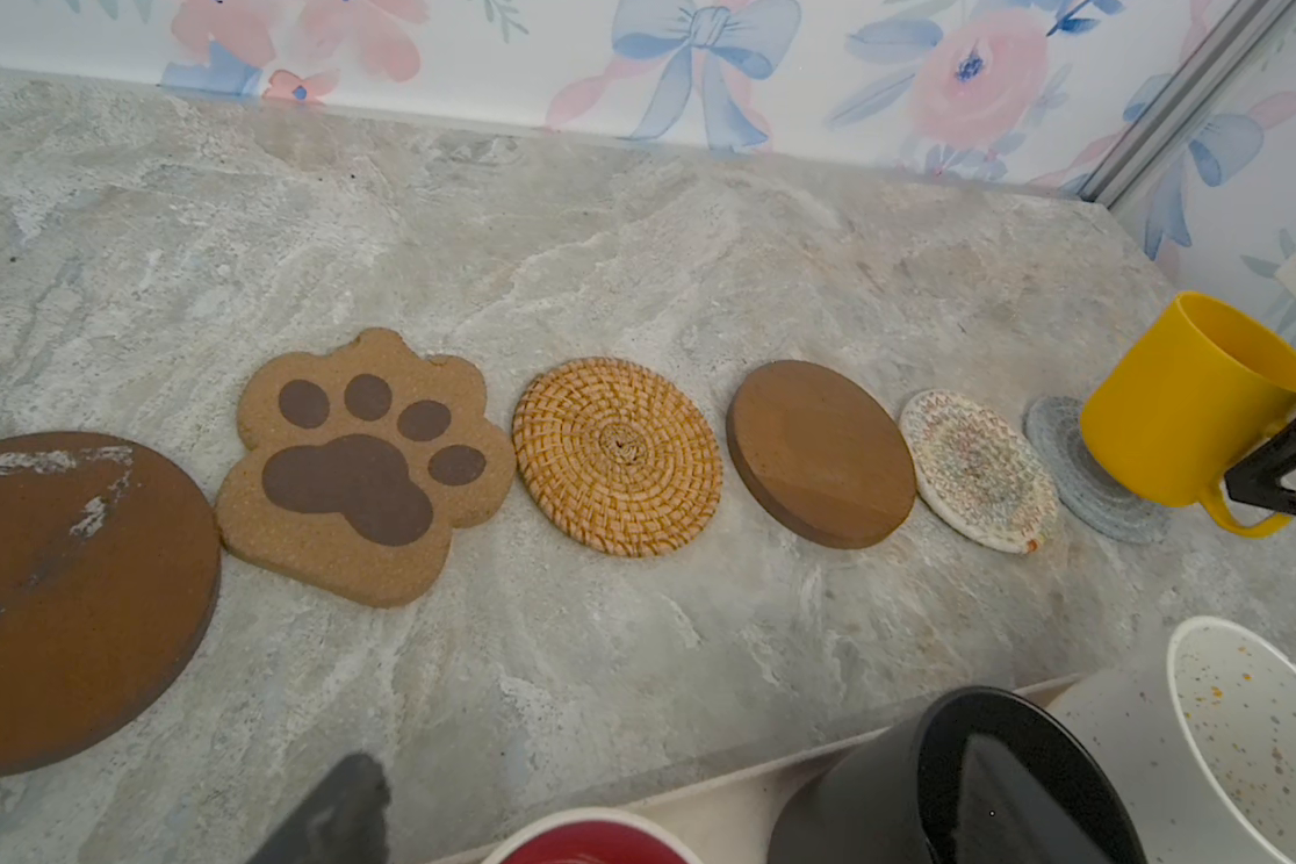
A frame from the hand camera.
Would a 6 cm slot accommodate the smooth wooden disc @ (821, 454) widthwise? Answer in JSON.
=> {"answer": false}
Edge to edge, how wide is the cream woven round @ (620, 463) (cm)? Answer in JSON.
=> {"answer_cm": 10.6}
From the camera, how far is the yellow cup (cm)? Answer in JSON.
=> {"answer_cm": 41.5}
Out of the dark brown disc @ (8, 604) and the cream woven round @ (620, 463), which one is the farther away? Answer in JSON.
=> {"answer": "cream woven round"}
